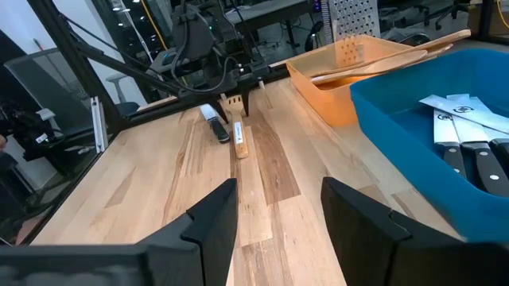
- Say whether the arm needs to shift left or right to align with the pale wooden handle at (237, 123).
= left
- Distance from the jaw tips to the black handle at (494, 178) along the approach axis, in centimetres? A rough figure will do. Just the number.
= 11
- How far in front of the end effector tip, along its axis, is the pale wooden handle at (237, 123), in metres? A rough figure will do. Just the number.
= 0.40
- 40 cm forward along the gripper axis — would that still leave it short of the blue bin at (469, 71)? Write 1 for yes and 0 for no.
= 0
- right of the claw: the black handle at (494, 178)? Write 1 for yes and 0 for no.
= 1
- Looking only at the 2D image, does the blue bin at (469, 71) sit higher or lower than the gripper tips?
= higher
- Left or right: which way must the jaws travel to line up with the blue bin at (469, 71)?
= right
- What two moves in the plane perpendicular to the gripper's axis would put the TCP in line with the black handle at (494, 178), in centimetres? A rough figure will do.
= right: 20 and down: 6
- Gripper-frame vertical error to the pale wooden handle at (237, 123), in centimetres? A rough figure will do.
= down: 9
